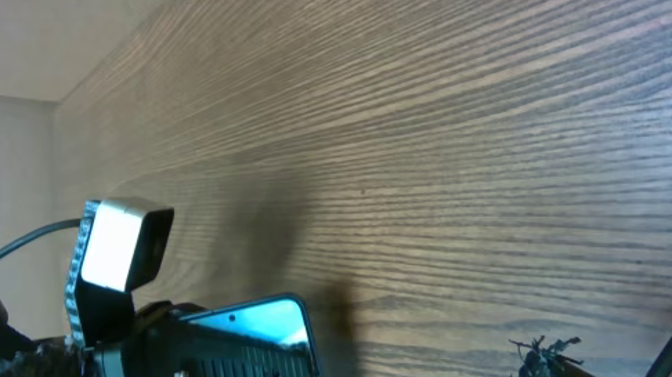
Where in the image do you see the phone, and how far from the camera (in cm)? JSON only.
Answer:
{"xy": [278, 361], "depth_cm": 21.9}

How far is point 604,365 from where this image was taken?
16.6cm

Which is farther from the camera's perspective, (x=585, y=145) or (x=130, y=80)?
(x=130, y=80)

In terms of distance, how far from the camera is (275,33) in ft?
1.00

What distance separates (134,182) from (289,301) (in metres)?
0.35

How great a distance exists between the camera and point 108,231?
20.5 cm

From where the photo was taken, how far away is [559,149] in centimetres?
17.7

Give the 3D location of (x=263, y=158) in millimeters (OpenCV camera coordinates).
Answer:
(-52, -21, 317)

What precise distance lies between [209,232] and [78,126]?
452 millimetres

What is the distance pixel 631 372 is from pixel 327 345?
0.16 m

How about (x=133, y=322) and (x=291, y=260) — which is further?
(x=291, y=260)

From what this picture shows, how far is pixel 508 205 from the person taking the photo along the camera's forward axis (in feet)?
0.63

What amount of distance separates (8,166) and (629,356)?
0.96 meters

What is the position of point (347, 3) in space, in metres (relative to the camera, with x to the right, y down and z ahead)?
(0.006, -0.104, 0.257)

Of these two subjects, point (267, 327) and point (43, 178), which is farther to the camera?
point (43, 178)

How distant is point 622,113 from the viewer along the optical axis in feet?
0.53

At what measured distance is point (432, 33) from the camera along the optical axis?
0.22 metres

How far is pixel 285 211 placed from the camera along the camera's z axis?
299 mm
